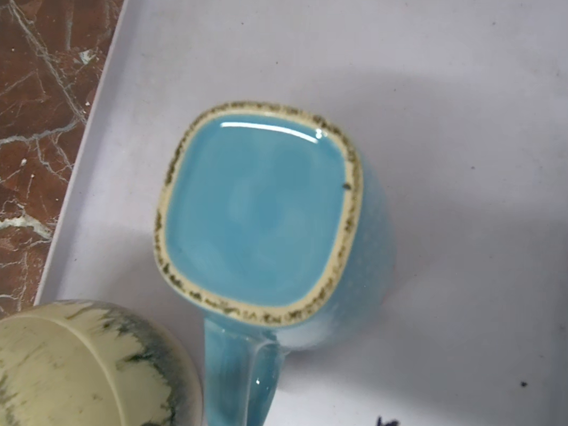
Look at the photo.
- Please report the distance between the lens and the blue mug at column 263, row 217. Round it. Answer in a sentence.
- It's 9 centimeters away.
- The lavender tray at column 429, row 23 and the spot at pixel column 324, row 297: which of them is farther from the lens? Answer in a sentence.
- The farther one is the lavender tray at column 429, row 23.
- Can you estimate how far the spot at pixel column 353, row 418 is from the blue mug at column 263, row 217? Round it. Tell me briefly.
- approx 13 centimeters
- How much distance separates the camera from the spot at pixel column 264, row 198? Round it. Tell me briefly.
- Somewhere near 9 centimeters.
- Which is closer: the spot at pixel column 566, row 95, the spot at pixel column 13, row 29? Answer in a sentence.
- The spot at pixel column 566, row 95 is closer.
